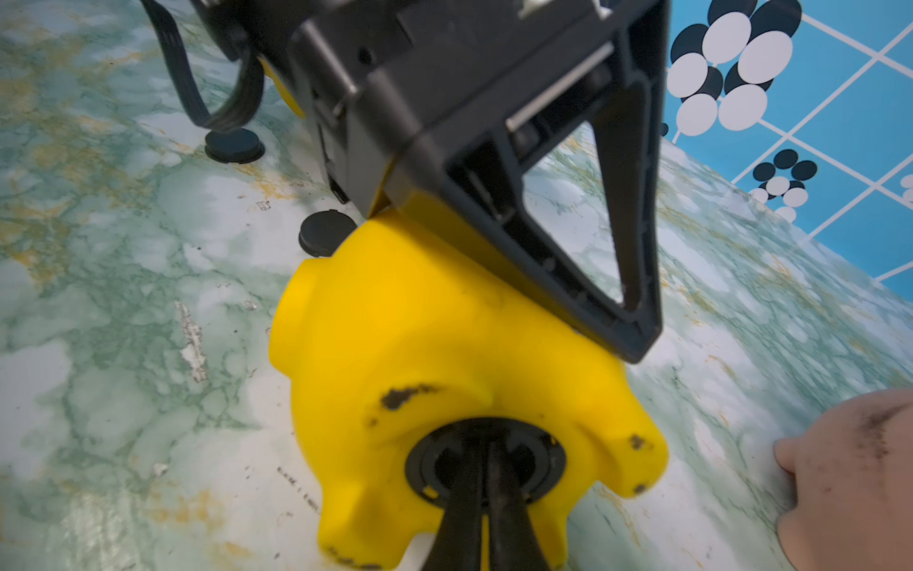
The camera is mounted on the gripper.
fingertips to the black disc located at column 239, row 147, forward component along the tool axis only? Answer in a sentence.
For the fingertips to be even with the black disc located at column 239, row 147, the arm must advance 0.181 metres.

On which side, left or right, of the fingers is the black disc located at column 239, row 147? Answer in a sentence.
To bring the tool in line with the black disc located at column 239, row 147, nudge it left.

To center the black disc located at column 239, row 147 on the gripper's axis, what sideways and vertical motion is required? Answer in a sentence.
To line the gripper up with the black disc located at column 239, row 147 in its own frame, it should move 0.172 metres to the left and 0.065 metres up.

